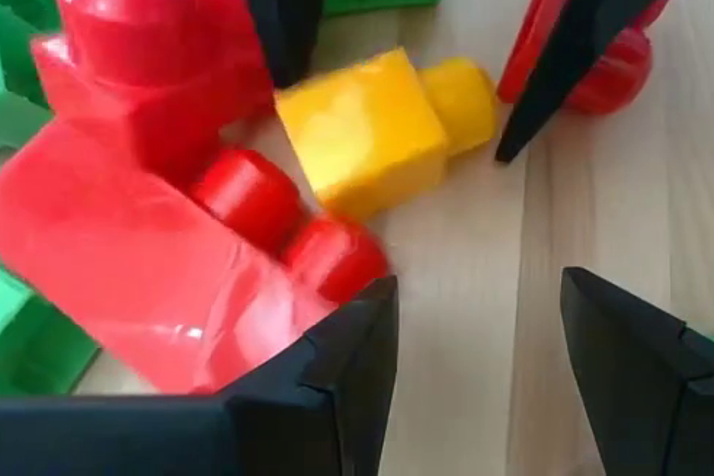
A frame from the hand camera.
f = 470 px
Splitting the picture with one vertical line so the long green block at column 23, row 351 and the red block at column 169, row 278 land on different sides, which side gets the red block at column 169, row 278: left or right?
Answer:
right
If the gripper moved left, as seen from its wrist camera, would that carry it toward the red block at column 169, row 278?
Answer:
yes
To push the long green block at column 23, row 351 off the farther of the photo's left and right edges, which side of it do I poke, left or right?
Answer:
left
